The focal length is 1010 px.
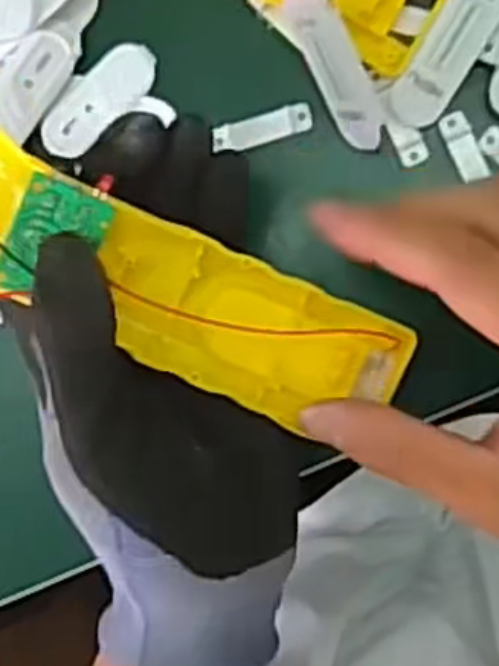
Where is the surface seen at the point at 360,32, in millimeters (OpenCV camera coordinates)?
(39, -103, 351)

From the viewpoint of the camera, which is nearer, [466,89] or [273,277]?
[273,277]

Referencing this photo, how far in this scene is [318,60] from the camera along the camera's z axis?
1.108 ft

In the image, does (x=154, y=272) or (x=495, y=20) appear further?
(x=495, y=20)

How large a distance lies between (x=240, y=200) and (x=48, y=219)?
2.65 inches

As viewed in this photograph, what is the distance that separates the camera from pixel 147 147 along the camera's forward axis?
0.305 m

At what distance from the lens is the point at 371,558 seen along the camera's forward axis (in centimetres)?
48.5

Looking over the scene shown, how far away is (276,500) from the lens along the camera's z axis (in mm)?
311

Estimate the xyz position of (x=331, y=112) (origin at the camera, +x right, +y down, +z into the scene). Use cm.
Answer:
(2.9, -7.8, 35.8)

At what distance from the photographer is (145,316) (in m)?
0.305

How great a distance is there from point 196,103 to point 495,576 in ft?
0.828

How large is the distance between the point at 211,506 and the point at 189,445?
0.76 inches

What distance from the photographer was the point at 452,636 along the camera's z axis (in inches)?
17.09

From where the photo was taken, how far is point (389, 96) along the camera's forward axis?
35.3 centimetres

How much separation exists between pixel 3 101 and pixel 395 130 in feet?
0.458

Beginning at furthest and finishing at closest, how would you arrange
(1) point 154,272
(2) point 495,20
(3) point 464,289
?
1. (2) point 495,20
2. (1) point 154,272
3. (3) point 464,289

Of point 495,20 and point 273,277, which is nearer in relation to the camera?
point 273,277

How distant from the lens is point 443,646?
1.424 ft

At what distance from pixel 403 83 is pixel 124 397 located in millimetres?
154

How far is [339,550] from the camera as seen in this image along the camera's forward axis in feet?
1.598

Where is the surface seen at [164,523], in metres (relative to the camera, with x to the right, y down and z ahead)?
(-0.024, 0.053, 0.279)

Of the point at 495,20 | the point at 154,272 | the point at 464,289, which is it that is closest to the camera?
the point at 464,289

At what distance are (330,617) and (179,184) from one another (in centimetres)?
23.6
